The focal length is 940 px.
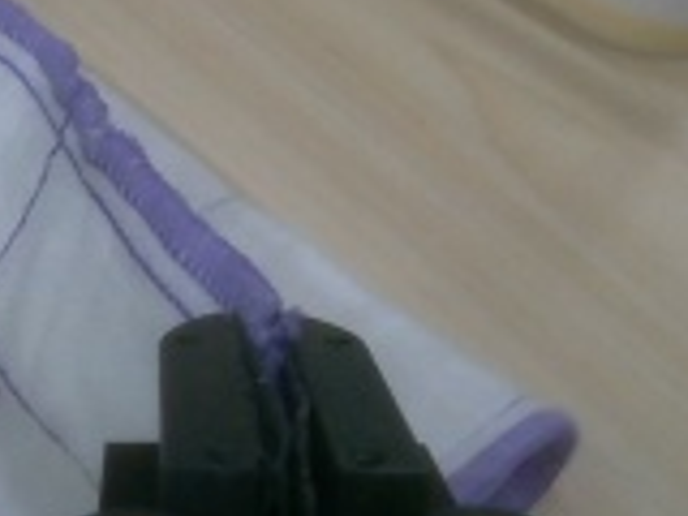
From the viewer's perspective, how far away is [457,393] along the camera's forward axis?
0.599 feet

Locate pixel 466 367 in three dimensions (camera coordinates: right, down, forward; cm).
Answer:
(2.3, 2.2, 18.8)

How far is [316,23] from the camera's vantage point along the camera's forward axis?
25.8 centimetres

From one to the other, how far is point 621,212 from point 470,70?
0.054m

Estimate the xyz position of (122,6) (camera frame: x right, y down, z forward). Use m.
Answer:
(-0.062, -0.070, 0.257)

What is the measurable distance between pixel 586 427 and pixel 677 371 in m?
0.024

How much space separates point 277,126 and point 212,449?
16.5 cm

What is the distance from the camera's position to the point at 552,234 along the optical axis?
8.81 inches

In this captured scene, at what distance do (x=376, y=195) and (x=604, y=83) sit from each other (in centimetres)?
6.8

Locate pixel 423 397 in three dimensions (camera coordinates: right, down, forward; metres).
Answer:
(0.014, 0.027, 0.182)

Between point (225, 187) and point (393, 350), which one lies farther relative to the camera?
point (225, 187)

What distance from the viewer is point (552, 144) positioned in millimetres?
239

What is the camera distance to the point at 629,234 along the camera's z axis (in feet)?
0.740

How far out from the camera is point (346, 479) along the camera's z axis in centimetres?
7.6

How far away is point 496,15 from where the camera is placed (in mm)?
264

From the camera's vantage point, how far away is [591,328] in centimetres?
21.0

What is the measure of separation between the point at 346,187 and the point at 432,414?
6.8cm

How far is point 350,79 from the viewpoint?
9.72 inches

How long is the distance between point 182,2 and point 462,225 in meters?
0.102
